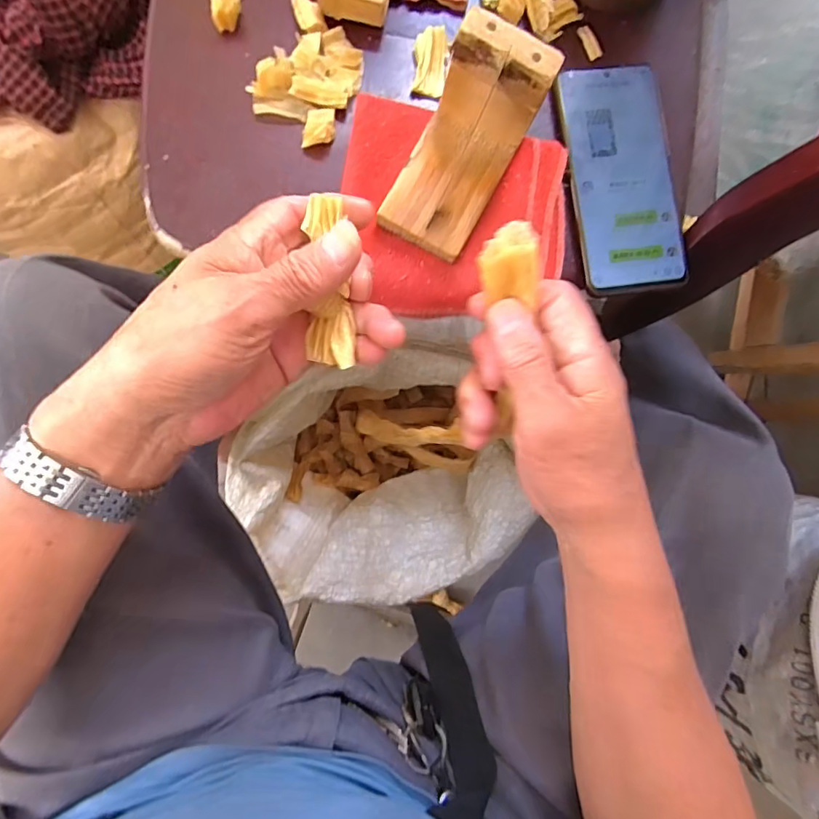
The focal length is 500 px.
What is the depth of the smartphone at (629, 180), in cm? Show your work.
Edges: (603, 68), (639, 291)
Real span across the line of sight: about 16.1 cm
Apparent span = sqrt((639 - 603)^2 + (291 - 68)^2) = 226 px
Distance = focal length * real span / apparent span = 500 * 16.1 / 226 = 35.6 cm
